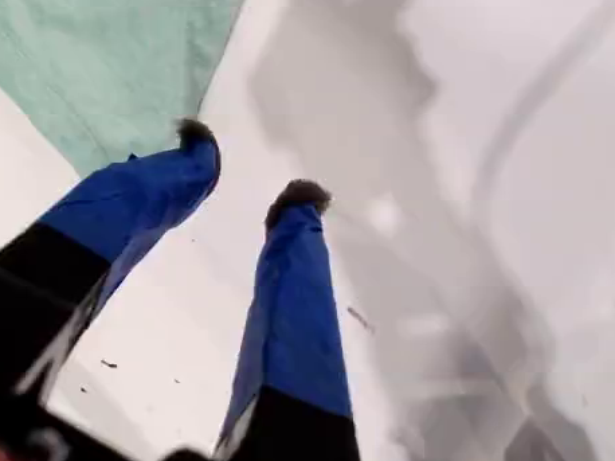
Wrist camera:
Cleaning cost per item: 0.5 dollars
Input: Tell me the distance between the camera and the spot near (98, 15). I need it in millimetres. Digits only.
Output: 292
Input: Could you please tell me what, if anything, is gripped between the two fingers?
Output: Nothing appears to be gripped
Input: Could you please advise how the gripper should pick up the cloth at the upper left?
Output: Pinch a small fold near its edge and lift it gently so that it doesn't slip or bunch up.
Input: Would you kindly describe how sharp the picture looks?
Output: Rather soft and blurry
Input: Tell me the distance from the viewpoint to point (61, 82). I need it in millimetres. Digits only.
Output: 315
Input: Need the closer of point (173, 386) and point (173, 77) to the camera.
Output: point (173, 77)
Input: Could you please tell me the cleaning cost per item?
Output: The cleaning cost is 0.5 dollars per item.
